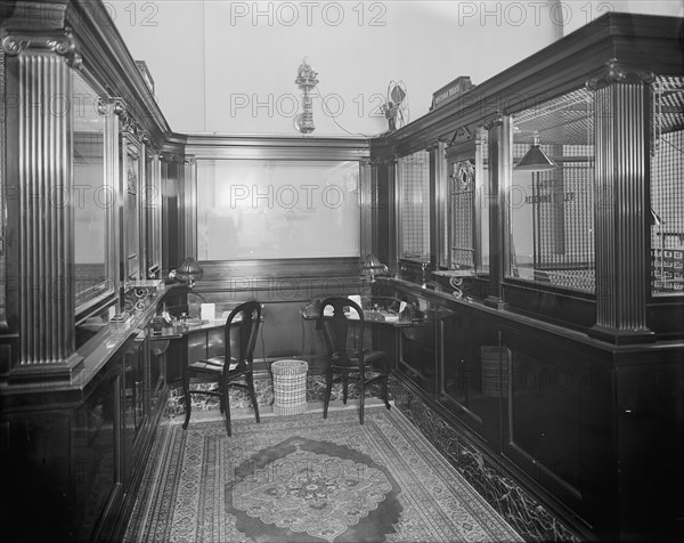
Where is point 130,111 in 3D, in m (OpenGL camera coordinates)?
(-1.38, 1.05, -3.87)

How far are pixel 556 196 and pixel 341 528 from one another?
2374 millimetres

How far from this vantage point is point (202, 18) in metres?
6.18

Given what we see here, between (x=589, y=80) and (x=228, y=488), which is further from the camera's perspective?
(x=228, y=488)

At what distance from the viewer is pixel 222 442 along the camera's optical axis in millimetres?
4742

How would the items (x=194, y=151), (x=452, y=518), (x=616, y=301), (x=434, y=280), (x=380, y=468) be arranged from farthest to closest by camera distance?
(x=194, y=151) > (x=434, y=280) > (x=380, y=468) > (x=452, y=518) > (x=616, y=301)

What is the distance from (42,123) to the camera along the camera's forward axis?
2.26 metres

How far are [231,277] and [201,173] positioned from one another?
1098 millimetres

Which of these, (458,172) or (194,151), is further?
(194,151)

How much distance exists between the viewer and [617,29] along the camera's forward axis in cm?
249

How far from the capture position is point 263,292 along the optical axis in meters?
6.12

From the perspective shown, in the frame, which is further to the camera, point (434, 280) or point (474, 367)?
point (434, 280)

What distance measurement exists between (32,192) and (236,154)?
12.7 feet

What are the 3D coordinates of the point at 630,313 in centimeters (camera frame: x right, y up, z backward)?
(123, -18, -253)

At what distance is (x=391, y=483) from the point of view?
3.95m

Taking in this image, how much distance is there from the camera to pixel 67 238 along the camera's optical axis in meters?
2.35

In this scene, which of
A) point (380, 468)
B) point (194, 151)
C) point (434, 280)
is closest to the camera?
point (380, 468)

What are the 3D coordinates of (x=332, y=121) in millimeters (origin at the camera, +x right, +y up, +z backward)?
(-106, 1645, -6492)

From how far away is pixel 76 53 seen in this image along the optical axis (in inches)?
95.4

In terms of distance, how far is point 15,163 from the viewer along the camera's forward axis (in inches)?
88.2

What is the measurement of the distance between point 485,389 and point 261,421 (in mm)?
2261

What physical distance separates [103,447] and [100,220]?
1226 millimetres

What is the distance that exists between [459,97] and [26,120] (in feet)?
9.13
